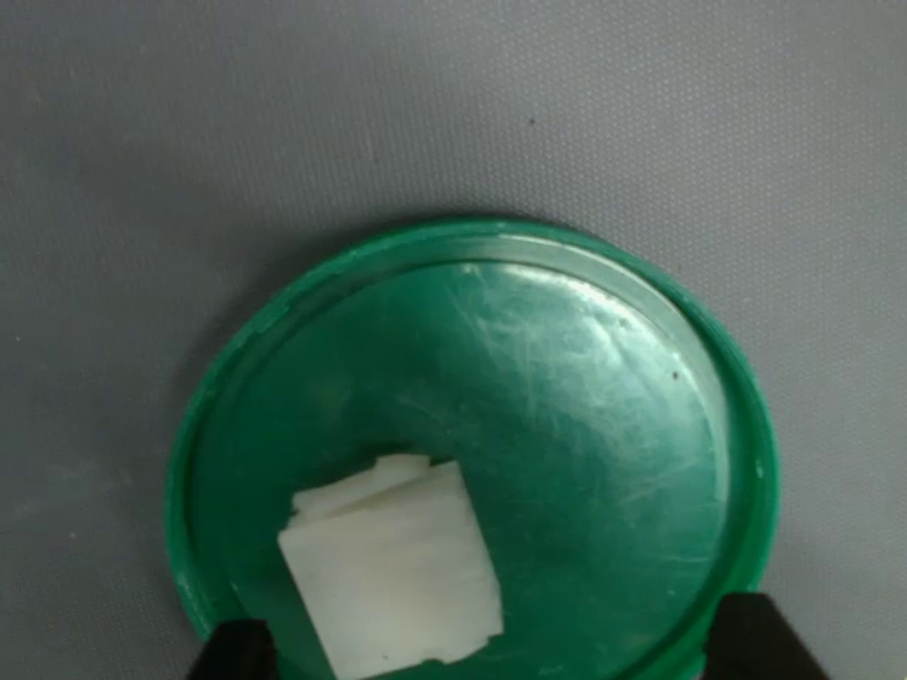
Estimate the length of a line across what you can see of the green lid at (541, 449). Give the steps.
Physical span ≈ 8.5 cm
Endpoints: (175, 449), (774, 449)
Span in pixels = 774 − 175 = 599 px
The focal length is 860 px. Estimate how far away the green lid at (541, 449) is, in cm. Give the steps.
Depth = focal length × physical span ÷ span in pixels = 860 × 8.5 ÷ 599 = 12.2 cm
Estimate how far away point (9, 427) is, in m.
0.13
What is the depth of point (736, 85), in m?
0.12
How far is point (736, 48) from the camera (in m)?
0.12
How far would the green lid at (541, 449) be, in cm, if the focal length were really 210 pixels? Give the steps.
Depth = focal length × physical span ÷ span in pixels = 210 × 8.5 ÷ 599 = 3.0 cm
